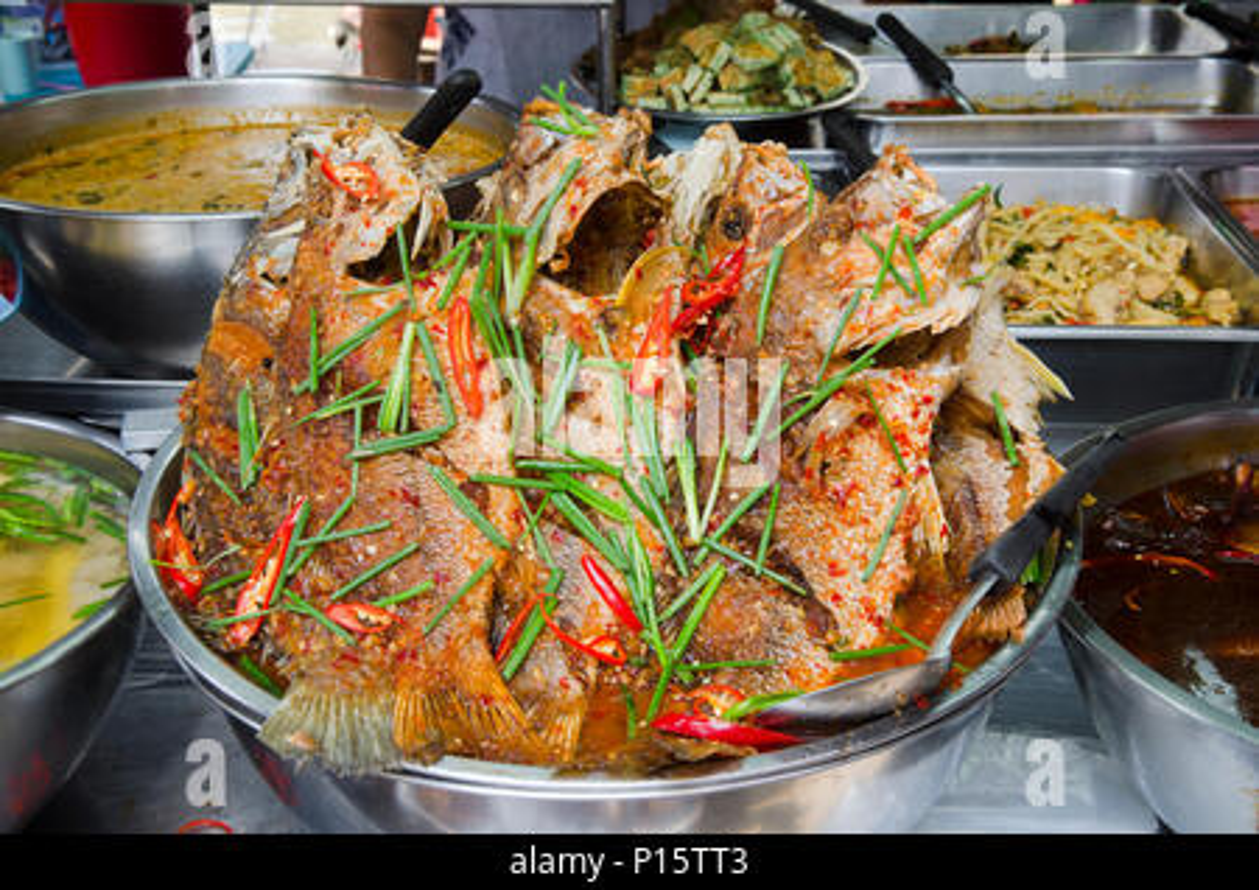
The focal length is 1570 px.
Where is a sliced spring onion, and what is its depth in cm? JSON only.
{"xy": [684, 639], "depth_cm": 70.9}
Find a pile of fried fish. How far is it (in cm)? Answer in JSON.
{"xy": [591, 449], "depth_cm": 74.1}
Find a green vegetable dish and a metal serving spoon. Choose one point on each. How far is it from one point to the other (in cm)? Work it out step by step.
Green vegetable dish: pixel (737, 68), depth ≈ 148.2 cm
Metal serving spoon: pixel (941, 653), depth ≈ 68.3 cm
Gap across the image ≈ 44.6 cm
Depth gap = 148.2 - 68.3 = 79.9 cm
Straight-line distance = sqrt(gap across the image^2 + depth gap^2) = sqrt(44.6^2 + 79.9^2) = 91.5 cm
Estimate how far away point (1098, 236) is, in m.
1.312
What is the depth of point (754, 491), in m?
0.734
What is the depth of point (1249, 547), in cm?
85.8
